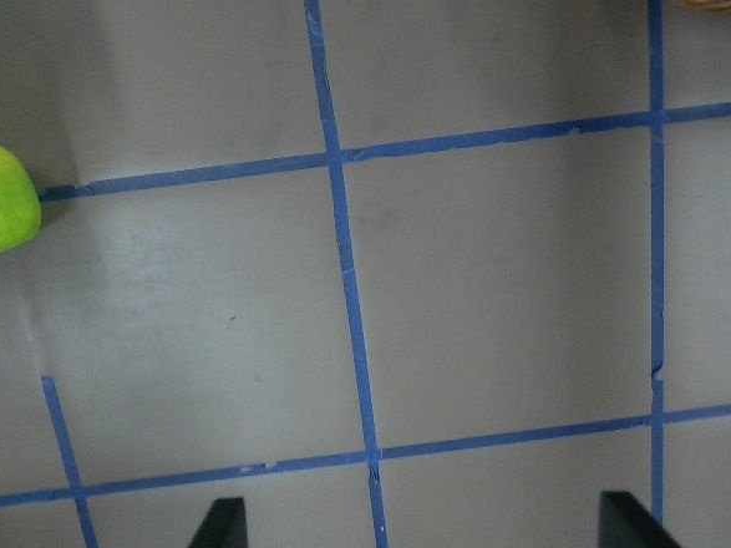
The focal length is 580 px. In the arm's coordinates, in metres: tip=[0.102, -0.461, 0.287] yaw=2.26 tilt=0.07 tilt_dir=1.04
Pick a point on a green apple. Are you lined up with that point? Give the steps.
Green apple: pixel (6, 199)
Going straight down, the gripper lands at: (383, 308)
Error right in the picture ≈ -0.240 m
Error up in the picture ≈ 0.090 m
Picture right, in the arm's axes = (cos(yaw), sin(yaw)) = (cos(2.26), sin(2.26)) = (-0.636, 0.772)
Picture up, in the arm's axes = (-sin(yaw), cos(yaw)) = (-0.772, -0.636)
Move = error right · picture right + error up · picture up = -0.240 · (-0.636, 0.772) + 0.090 · (-0.772, -0.636) = (0.083, -0.243) m
New position = tip + move = (0.102, -0.461) + (0.083, -0.243) = (0.185, -0.704) m
Length of the move = √(0.083² + (-0.243)²) = 0.257 m
Lined up (within 0.02 m)? 0.257 ≥ 0.02, so no
